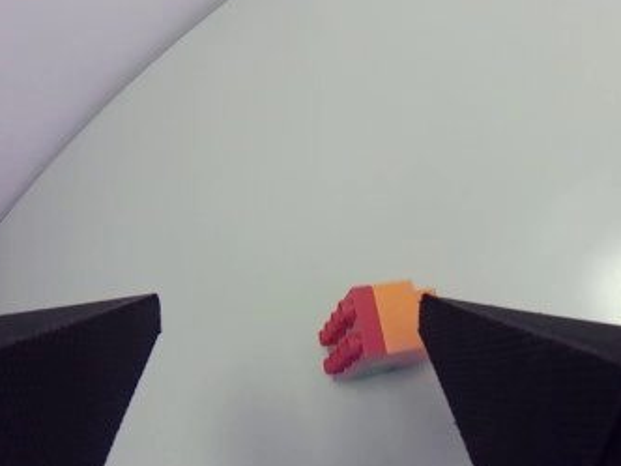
more distant of the spot at pixel <86, 365> / the duplo seen at <373, 335> - The duplo seen at <373, 335>.
camera depth of the spot at pixel <38, 12> - 38.8cm.
the duplo seen at <373, 335> ↔ the spot at pixel <38, 12> distance - 51.6cm.
the spot at pixel <322, 173> z-depth - 28.8cm.
distance camera to the spot at pixel <399, 334> - 17.4cm.
lens-to-spot at pixel <472, 422> distance - 9.0cm.
the spot at pixel <485, 423> z distance from camera - 8.4cm.
